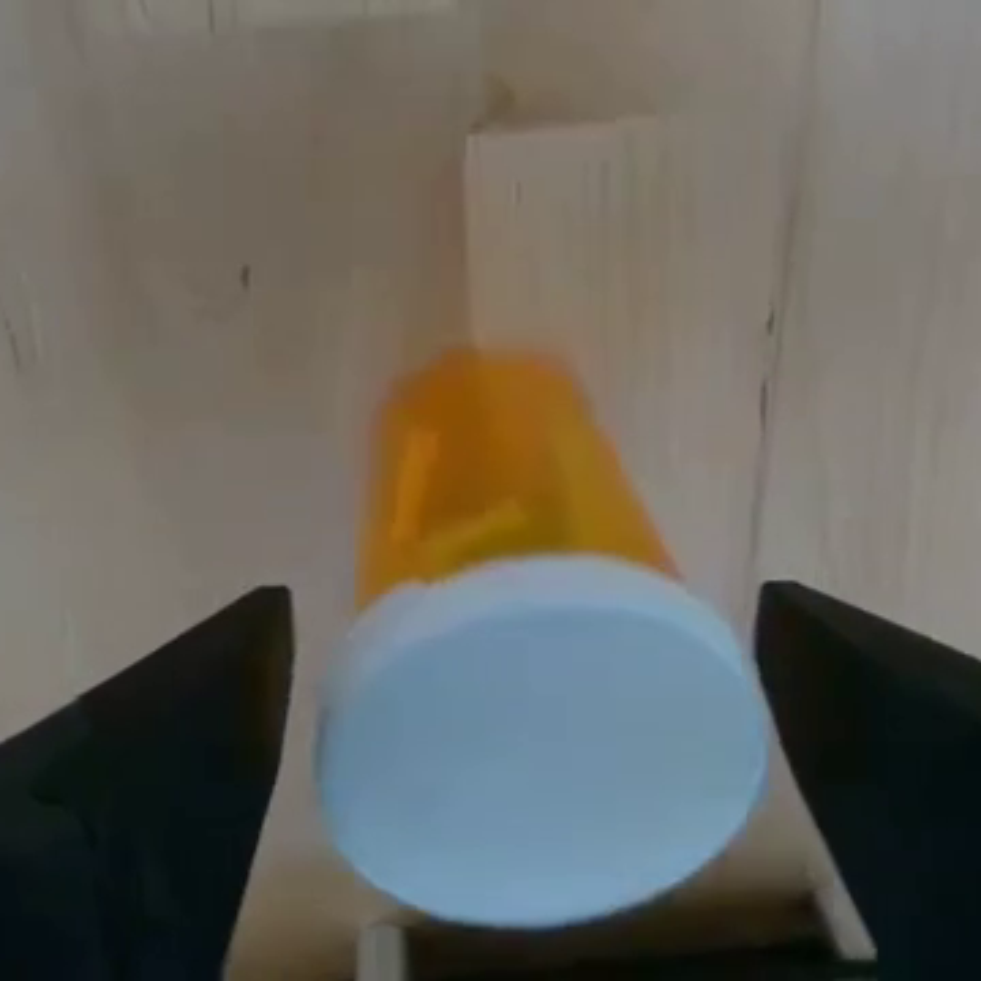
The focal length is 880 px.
Query: fingertips—the white cap distance?
[a] 3.4 cm [b] 2.2 cm
Result: a
